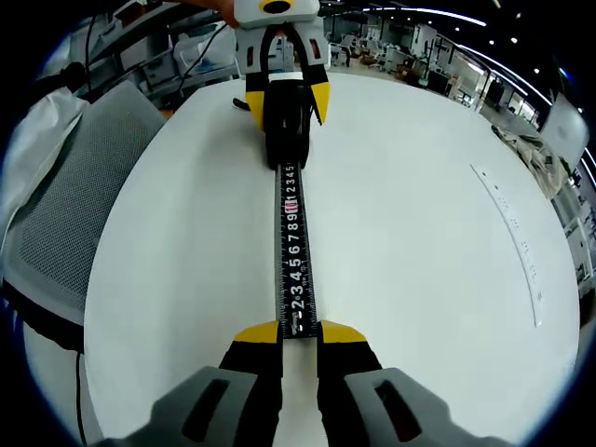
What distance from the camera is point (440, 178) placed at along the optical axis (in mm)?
208

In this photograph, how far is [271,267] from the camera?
14.8 centimetres

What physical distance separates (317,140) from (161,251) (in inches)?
8.72

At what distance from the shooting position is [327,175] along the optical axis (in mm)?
200

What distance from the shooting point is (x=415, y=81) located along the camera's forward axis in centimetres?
263.7

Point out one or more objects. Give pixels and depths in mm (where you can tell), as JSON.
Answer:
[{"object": "blade", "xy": [291, 247], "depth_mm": 143}, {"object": "grey mesh chair", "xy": [79, 178]}, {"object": "case", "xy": [284, 116], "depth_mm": 157}]

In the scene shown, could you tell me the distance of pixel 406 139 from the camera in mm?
252

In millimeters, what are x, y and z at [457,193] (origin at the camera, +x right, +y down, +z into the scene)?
(204, -48, 196)

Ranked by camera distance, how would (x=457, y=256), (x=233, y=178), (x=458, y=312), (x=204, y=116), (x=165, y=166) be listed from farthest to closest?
(x=204, y=116)
(x=165, y=166)
(x=233, y=178)
(x=457, y=256)
(x=458, y=312)

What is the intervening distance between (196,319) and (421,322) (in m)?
0.174

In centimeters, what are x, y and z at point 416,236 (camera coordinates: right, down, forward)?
(10.8, 0.6, 16.3)

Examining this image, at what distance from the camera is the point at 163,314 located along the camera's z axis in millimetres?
123

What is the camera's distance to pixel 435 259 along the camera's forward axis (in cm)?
15.0

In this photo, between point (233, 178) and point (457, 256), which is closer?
point (457, 256)

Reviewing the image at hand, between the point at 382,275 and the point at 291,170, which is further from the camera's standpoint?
the point at 291,170

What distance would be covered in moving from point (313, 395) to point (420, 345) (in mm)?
88

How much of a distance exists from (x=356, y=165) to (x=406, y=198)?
68mm

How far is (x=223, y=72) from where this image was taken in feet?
2.348
